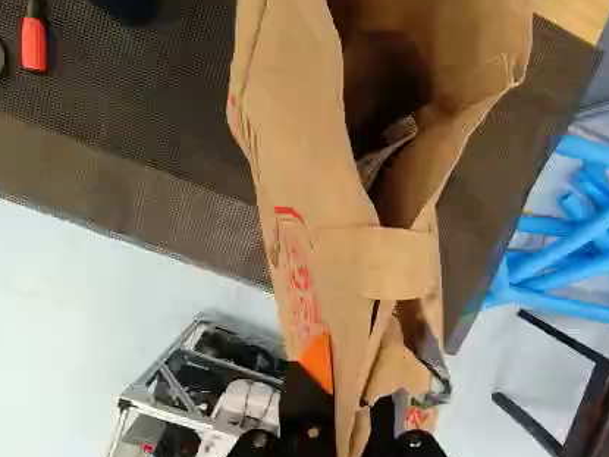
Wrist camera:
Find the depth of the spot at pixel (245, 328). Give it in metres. Approximately 1.233 m
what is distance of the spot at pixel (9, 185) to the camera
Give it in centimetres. Approximately 55.1 cm
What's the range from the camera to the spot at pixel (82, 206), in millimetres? Approximately 551 mm
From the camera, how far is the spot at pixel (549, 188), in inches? Approximately 44.2 in
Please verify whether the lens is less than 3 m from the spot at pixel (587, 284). Yes
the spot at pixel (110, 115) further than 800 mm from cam No
